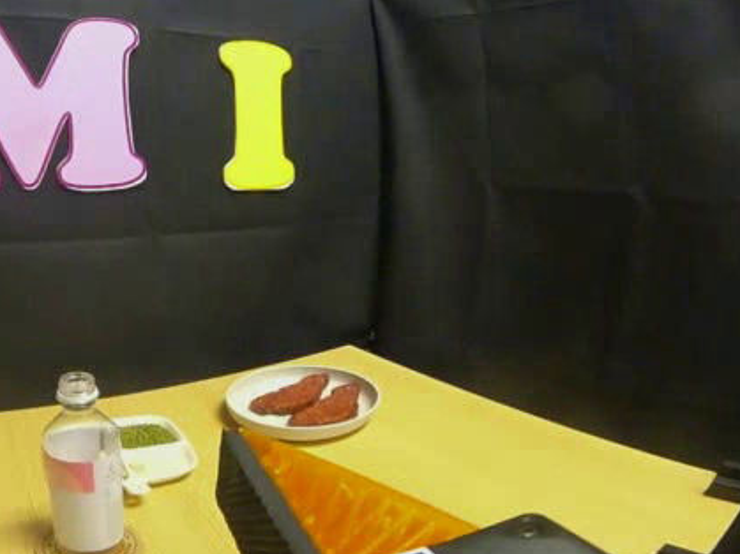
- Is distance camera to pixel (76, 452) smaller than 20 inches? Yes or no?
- yes
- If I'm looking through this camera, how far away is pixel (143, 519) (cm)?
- 47 centimetres
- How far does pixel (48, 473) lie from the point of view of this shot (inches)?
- 14 inches
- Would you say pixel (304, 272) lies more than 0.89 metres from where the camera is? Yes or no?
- yes
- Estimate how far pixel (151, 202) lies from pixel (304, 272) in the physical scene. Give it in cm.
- 38 centimetres
